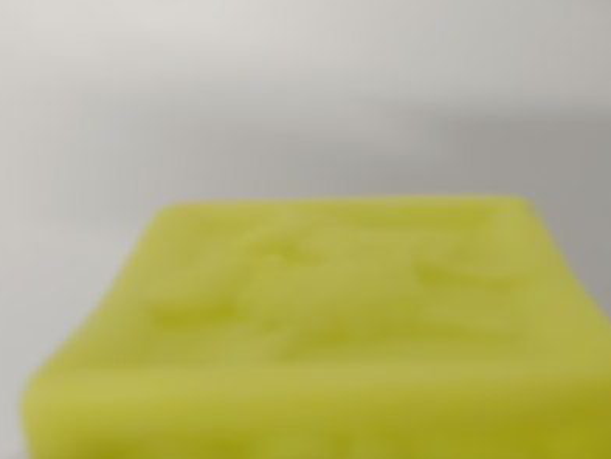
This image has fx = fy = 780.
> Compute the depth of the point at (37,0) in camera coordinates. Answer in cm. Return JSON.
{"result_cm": 18.1}
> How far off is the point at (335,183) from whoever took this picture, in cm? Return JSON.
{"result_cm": 19.2}
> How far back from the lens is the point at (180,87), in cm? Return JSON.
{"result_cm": 18.6}
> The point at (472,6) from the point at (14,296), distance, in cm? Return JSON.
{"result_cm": 13.5}
